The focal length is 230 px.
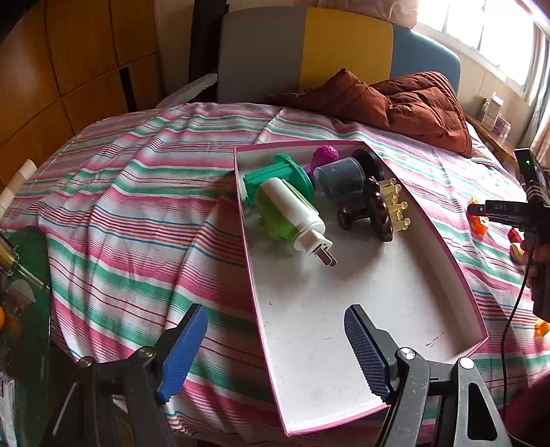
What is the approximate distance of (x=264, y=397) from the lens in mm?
119

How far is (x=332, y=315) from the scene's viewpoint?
16.1cm

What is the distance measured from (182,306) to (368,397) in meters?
0.16

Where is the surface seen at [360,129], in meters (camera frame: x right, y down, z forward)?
(0.159, -0.178, 0.377)

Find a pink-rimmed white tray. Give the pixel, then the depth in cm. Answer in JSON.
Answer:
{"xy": [320, 329], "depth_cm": 15.4}

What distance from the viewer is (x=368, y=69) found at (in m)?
0.71

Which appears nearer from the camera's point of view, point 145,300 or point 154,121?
point 145,300

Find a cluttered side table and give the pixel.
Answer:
(5,301)

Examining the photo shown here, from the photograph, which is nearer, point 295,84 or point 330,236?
point 330,236

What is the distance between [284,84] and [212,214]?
0.85 metres

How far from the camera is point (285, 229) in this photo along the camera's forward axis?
0.567 feet

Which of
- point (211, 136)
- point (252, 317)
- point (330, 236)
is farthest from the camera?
point (211, 136)

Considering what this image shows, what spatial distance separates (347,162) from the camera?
22.1 cm

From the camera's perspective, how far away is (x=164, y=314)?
0.16 m

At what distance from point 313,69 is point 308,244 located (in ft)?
2.95

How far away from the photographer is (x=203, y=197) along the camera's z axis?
0.25 meters

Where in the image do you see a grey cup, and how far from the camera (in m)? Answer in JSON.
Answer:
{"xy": [338, 178], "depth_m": 0.215}

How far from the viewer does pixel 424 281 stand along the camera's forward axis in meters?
0.18

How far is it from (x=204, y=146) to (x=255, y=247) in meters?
0.22

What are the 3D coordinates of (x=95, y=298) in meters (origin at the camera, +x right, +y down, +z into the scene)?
(-0.174, 0.067, 0.158)
